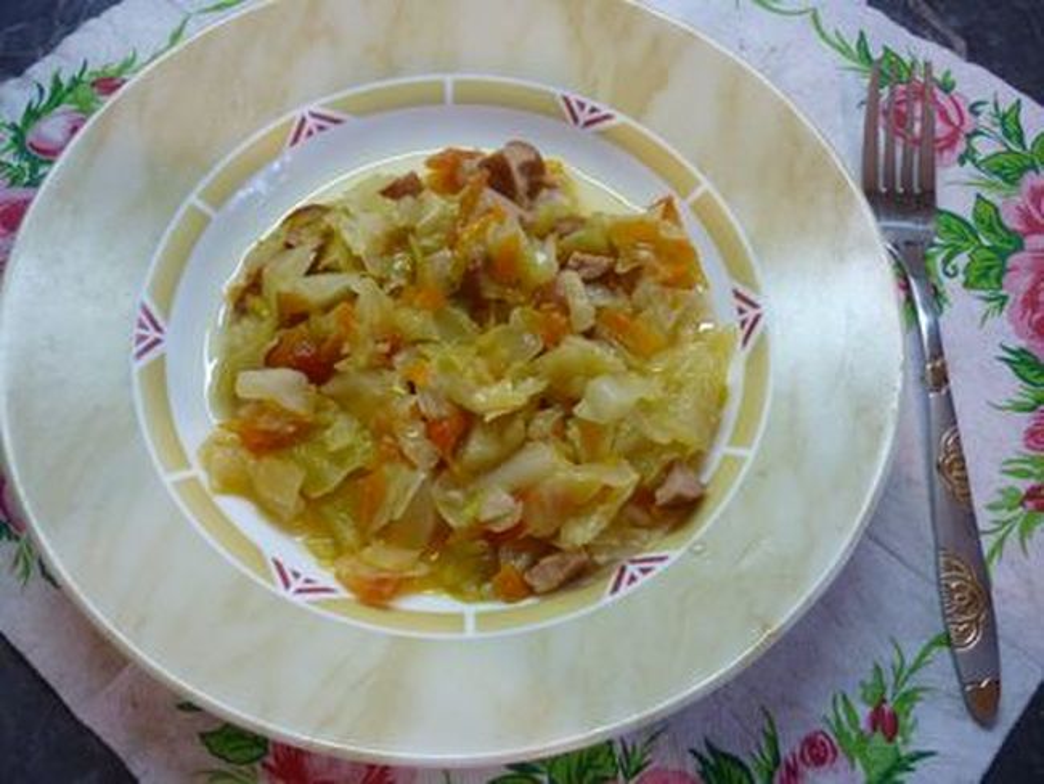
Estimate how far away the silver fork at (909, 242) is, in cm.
28.1
